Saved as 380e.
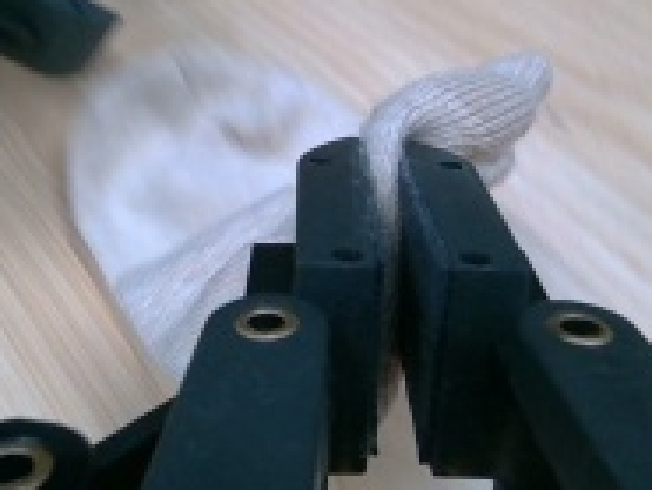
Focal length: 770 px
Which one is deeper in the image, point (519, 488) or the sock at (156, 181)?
sock at (156, 181)

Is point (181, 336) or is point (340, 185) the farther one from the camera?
point (181, 336)

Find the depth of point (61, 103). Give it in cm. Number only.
23.1

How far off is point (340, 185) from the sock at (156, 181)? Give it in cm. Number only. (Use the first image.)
12.2

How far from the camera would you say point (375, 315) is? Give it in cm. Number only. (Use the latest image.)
8.0

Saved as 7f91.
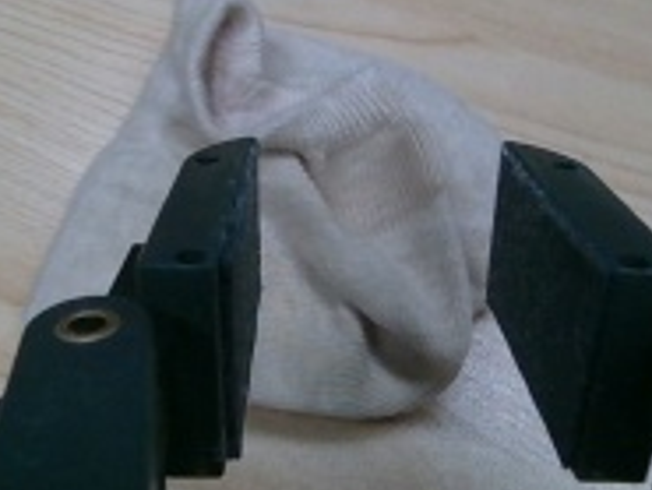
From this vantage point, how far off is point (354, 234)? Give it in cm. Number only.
14.8

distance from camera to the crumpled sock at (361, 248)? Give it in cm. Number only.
14.5

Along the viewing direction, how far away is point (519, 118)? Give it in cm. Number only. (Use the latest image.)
18.0

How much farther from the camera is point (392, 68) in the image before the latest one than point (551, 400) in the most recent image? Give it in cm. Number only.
14.5

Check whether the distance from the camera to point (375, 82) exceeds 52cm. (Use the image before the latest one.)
Nope

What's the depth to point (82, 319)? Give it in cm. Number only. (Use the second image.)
7.2

